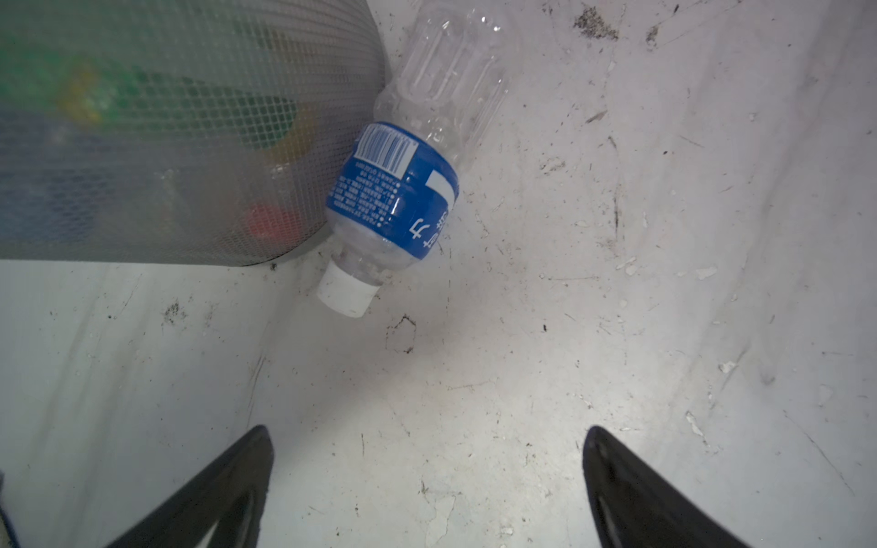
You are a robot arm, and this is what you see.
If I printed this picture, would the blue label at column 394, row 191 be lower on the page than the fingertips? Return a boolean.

false

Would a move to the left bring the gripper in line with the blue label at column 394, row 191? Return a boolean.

true

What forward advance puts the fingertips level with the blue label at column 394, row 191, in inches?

approximately 3 in

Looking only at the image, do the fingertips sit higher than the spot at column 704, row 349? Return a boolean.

false

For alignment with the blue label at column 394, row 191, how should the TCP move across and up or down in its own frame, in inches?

left 1 in, up 2 in

